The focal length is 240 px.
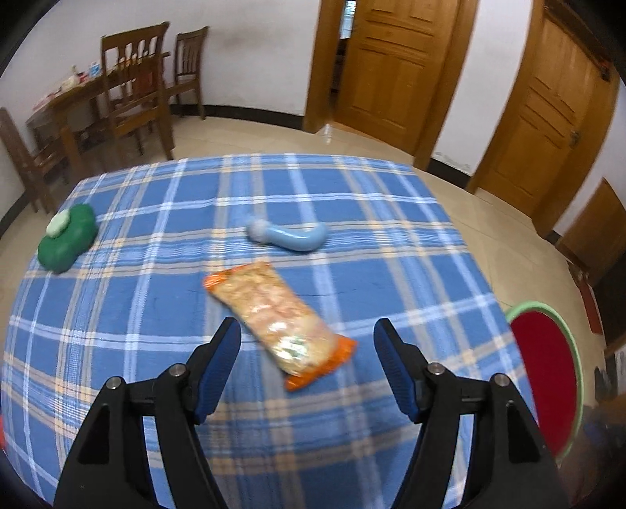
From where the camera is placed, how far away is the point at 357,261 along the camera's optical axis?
0.679 ft

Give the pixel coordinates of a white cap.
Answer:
(58,224)

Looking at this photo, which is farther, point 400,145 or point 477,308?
point 400,145

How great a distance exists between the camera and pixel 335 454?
0.362 ft

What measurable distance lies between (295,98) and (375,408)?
1931 millimetres

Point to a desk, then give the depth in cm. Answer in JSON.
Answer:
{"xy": [157, 298], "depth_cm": 16.1}

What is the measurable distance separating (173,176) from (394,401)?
336 millimetres

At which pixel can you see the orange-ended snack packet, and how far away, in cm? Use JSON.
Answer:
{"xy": [276, 313], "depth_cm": 14.6}

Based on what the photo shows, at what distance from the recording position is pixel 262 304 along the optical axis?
15.0cm

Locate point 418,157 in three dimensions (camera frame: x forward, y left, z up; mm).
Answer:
(1540, -804, 753)

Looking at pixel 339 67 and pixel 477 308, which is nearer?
pixel 477 308

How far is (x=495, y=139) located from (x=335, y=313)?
181.3cm

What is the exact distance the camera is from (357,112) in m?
1.752

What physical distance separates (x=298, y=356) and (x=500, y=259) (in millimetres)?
1480

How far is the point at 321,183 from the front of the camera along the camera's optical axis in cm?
27.8

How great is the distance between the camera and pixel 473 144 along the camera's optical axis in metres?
1.249

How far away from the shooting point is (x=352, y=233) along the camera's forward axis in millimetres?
229

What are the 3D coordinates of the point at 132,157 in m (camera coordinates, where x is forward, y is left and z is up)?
(1.349, 1.368, 0.781)

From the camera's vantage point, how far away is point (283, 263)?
0.647 ft

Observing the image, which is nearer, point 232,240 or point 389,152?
point 232,240
